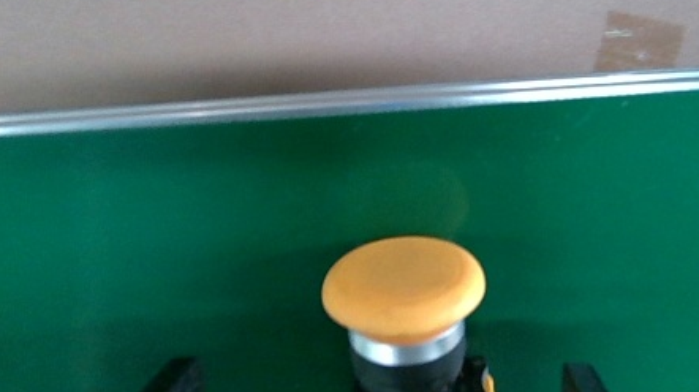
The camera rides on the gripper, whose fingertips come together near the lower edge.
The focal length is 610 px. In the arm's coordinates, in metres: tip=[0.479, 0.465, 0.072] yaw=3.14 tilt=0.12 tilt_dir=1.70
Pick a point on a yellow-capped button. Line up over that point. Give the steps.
Yellow-capped button: pixel (397, 291)
Where the gripper would land: (387, 378)
Offset right in the image: about 0.003 m
Offset up in the image: about 0.031 m
Image right, in the arm's axes = (cos(yaw), sin(yaw)) = (cos(3.14), sin(3.14)) = (-1.000, 0.002)
Image up, in the arm's axes = (-sin(yaw), cos(yaw)) = (-0.002, -1.000)
Move = offset right * image right + offset up * image up = 0.003 * (-1.000, 0.002) + 0.031 * (-0.002, -1.000) = (-0.003, -0.031) m
Target = tip + move = (0.479, 0.465) + (-0.003, -0.031) = (0.476, 0.434) m
Length of the move = sqrt((-0.003)^2 + (-0.031)^2) = 0.031 m
Lined up before moving (within 0.02 m)? 0.031 >= 0.02, so no
